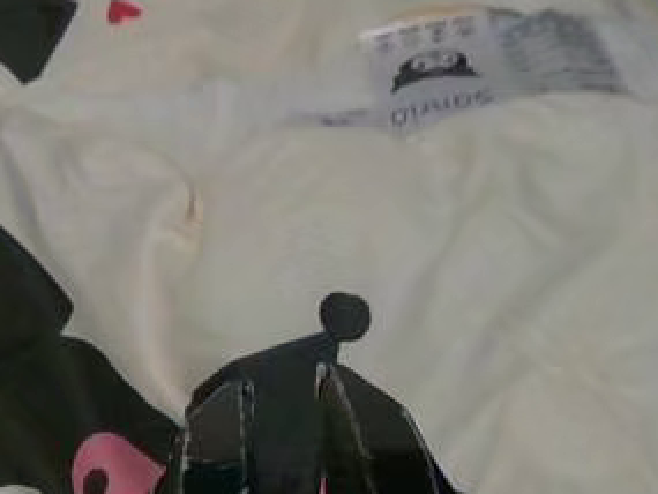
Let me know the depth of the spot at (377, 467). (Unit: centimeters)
9 cm
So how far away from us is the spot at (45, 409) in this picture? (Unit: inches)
12 in
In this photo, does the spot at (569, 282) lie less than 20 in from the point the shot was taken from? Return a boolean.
true
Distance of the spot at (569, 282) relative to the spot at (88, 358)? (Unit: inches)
7 in
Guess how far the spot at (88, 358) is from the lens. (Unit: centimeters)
31 cm
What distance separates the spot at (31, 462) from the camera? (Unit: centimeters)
29 cm
